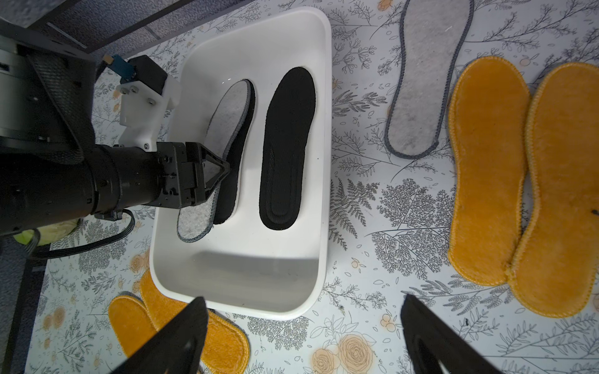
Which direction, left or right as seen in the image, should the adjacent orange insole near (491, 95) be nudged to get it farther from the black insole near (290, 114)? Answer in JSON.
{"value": "right"}

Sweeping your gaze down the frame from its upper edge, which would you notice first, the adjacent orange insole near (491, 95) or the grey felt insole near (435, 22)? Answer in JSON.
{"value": "the grey felt insole"}

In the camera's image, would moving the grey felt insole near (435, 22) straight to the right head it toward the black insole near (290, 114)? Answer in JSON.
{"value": "no"}

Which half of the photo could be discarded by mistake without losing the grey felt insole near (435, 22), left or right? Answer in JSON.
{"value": "left"}

